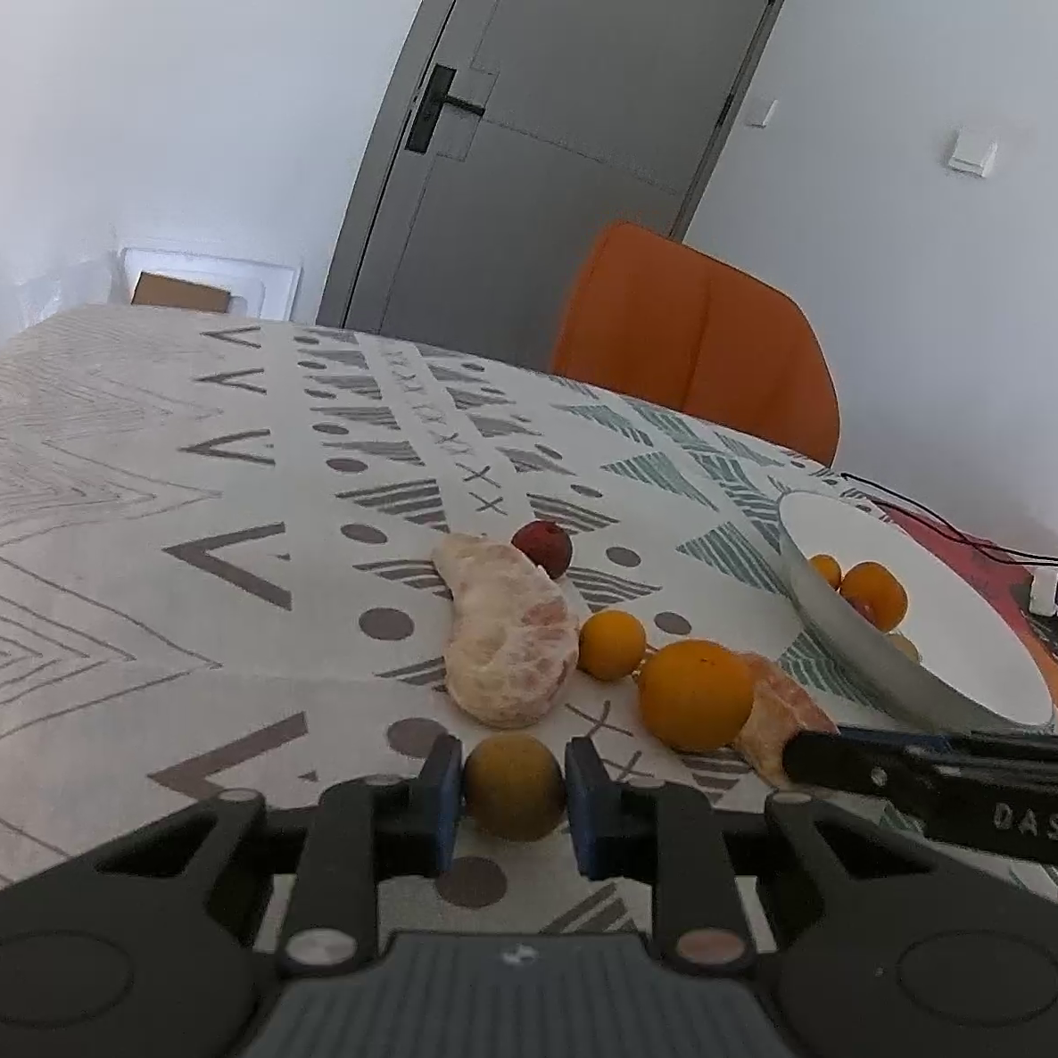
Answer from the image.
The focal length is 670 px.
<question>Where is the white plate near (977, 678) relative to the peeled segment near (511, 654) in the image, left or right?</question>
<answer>right</answer>
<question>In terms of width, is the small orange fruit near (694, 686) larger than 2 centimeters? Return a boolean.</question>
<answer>true</answer>
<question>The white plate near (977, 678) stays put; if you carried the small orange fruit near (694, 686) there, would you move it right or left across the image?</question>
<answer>right</answer>
